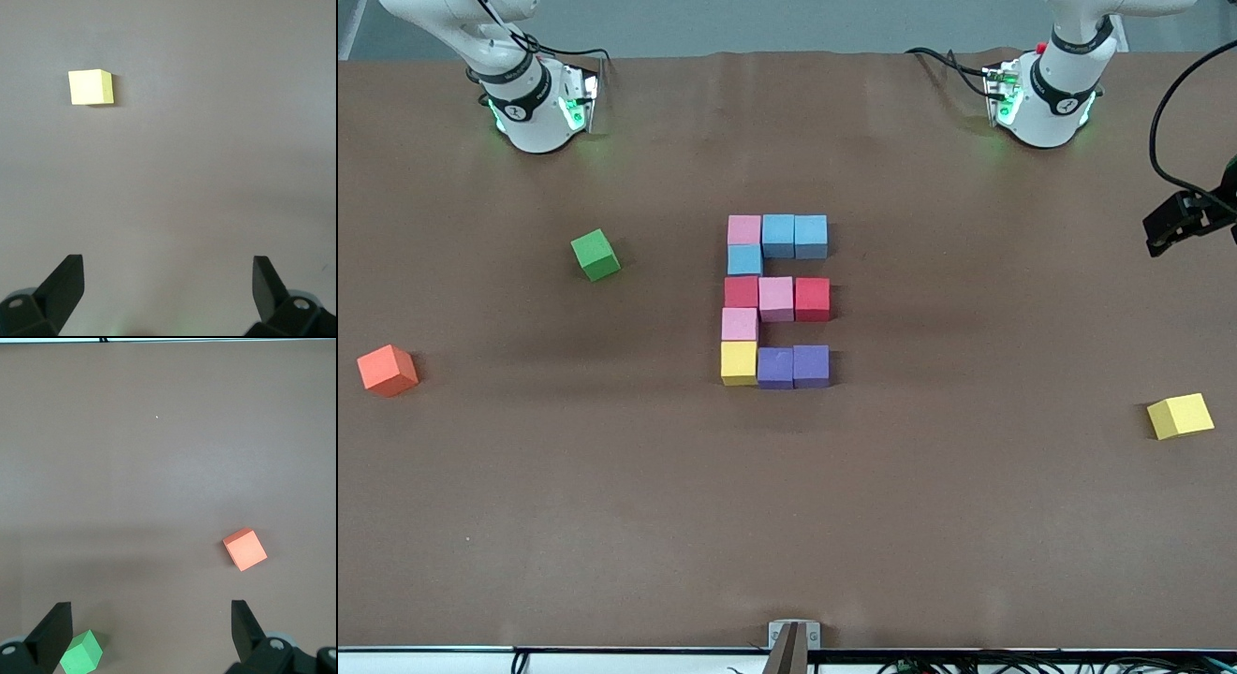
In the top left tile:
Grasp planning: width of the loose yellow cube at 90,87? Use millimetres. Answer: Roughly 80 mm
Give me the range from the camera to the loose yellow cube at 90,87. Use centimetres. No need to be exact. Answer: Roughly 53 cm
